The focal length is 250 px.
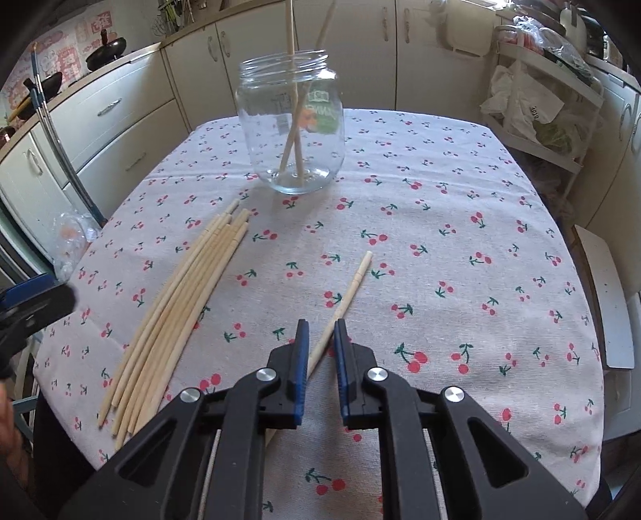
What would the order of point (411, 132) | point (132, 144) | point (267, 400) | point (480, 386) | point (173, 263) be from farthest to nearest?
point (132, 144)
point (411, 132)
point (173, 263)
point (480, 386)
point (267, 400)

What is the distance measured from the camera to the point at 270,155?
180 millimetres

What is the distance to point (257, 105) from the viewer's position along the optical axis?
142mm

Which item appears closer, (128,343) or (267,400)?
(267,400)

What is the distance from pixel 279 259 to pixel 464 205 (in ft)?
0.517

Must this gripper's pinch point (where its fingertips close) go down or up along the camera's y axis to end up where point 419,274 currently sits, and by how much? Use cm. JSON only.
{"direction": "up", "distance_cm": 3.2}

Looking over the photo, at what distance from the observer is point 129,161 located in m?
0.821

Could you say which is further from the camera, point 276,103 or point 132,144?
point 132,144

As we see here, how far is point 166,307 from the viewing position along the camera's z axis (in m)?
0.146

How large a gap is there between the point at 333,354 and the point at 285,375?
0.149 ft

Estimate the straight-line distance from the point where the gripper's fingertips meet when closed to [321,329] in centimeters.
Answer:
0.5

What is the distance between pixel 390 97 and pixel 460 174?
2.544 feet

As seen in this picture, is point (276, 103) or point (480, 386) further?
point (276, 103)

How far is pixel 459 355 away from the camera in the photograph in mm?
112

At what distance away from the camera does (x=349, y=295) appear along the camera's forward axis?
0.471ft

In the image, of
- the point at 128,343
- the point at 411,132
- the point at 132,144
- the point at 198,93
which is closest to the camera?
the point at 128,343

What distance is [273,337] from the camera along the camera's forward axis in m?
0.132

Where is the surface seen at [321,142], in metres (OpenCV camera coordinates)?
(0.000, -0.101, 0.180)

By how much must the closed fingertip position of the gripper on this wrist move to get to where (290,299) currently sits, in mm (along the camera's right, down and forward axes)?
(-20, -18, 17)

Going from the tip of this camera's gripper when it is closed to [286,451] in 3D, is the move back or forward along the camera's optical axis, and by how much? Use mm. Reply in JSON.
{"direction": "back", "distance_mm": 36}

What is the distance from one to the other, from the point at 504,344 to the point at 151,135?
4.729 feet

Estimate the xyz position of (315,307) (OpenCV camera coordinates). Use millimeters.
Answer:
(-4, 23, 141)

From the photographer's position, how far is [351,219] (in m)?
0.183

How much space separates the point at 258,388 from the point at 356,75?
100.5cm

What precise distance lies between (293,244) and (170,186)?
7.68 inches

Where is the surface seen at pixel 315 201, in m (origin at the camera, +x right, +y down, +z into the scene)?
(-0.006, -0.055, 0.198)

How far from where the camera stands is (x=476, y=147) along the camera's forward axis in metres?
0.241
